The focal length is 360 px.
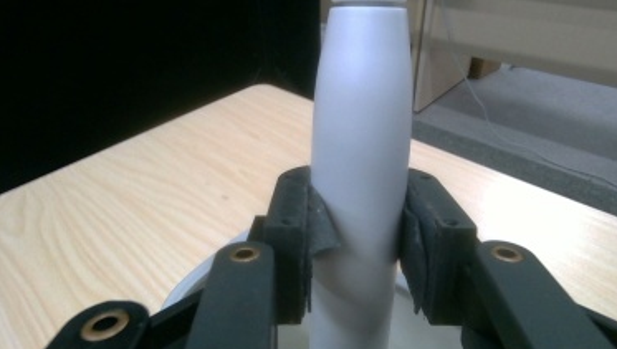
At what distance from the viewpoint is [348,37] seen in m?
0.08

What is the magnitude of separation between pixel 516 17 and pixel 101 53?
1565mm

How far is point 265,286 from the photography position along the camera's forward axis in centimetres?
6.2

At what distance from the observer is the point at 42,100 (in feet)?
1.57

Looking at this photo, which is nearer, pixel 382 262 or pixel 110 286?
pixel 382 262

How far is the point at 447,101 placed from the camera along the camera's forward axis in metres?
2.13

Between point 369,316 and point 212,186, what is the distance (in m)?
0.30

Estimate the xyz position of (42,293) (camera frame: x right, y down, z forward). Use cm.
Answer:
(-20.4, 9.1, 28.0)

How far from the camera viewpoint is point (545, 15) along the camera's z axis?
54.57 inches

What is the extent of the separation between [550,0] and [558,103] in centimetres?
93.9

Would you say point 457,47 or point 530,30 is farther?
point 457,47

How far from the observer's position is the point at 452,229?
73mm

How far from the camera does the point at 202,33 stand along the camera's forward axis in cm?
66.3

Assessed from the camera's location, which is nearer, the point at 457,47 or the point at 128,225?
the point at 128,225

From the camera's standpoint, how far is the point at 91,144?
54.7 centimetres

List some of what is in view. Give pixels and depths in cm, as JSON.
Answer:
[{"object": "white toothbrush-like wand", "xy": [359, 164], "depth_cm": 8.7}]

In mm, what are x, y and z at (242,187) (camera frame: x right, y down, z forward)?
(-68, 14, 374)

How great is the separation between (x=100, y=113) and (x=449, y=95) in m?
2.07
